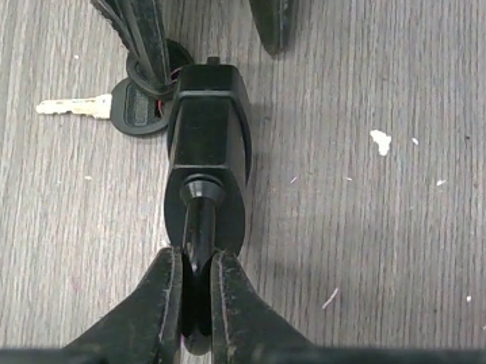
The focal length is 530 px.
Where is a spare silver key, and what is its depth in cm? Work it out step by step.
Pixel: (75, 107)
Opposite edges: (35, 106), (110, 106)
Size in pixels = 110 - 35 = 75 px
True size ≈ 3.5 cm
Depth = focal length · true size / size in pixels = 530 · 3.5 / 75 = 24.7 cm
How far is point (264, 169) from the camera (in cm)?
21.7
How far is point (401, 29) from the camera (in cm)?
21.3
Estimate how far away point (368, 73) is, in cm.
21.4
